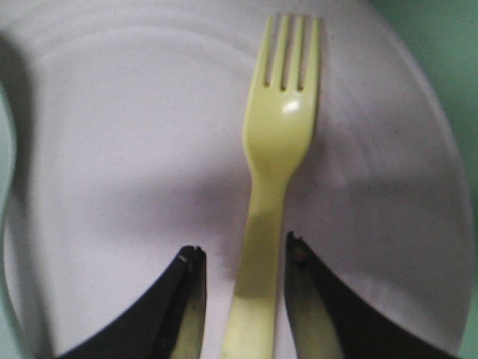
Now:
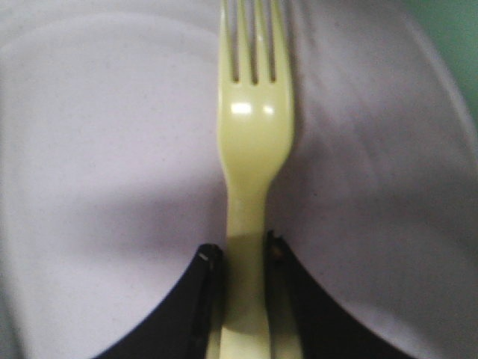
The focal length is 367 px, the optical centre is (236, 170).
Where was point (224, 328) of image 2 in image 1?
[234, 294]
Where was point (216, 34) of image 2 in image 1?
[230, 46]
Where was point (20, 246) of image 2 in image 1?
[51, 230]
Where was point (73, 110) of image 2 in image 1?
[104, 110]
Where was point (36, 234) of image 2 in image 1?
[66, 219]
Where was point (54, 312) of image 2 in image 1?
[79, 291]
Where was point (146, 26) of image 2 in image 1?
[170, 39]
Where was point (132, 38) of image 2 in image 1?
[158, 49]
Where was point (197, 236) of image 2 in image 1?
[210, 222]
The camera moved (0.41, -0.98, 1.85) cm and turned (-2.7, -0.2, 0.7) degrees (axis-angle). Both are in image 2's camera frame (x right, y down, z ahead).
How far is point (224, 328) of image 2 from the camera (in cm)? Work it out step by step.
In image 1: (234, 294)
Lens distortion: small
Corrected for the turn = (234, 294) rotated by (2.7, 0.2, -0.7) degrees = (237, 275)
Shift in y = 275 - 328 = -53 px
Pixels from centre = 275 - 170 = 105 px
Depth = (focal length × move down - pixels from centre × move ahead) / shift = (367 × (-0.98) - 105 × 1.85) / (-53) = (-359.66 - 194.25) / (-53) = -553.91 / (-53) = 10.5 cm
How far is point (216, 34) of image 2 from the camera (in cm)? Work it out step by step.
In image 1: (230, 46)
Lens distortion: small
Corrected for the turn = (230, 46) rotated by (2.7, 0.2, -0.7) degrees = (230, 26)
Shift in x = 230 - 216 = 14 px
Pixels from centre = 230 - 236 = -6 px
Depth = (focal length × move right - pixels from centre × move ahead) / shift = (367 × 0.41 - (-6) × 1.85) / 14 = (150.47 - (-11.1)) / 14 = 161.57 / 14 = 11.5 cm
